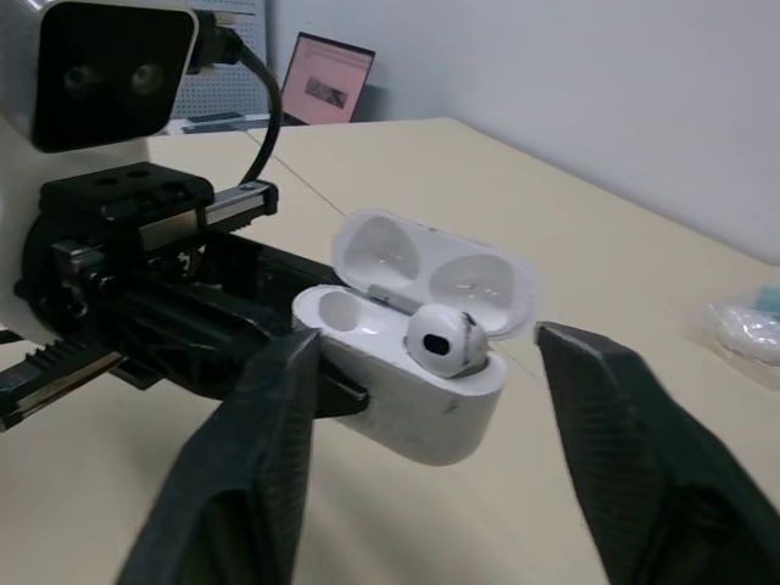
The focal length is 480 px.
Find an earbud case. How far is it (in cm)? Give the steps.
Location: (399, 265)
Edge pixels: (361, 432), (447, 234)
Apparent size = sqrt((447 - 361)**2 + (432 - 234)**2) = 216 px
True size ~ 5.0 cm
Depth = focal length * true size / apparent size = 480 * 5.0 / 216 = 11.1 cm
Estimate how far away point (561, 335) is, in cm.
9.4
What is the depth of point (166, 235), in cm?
13.5
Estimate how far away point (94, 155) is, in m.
0.14
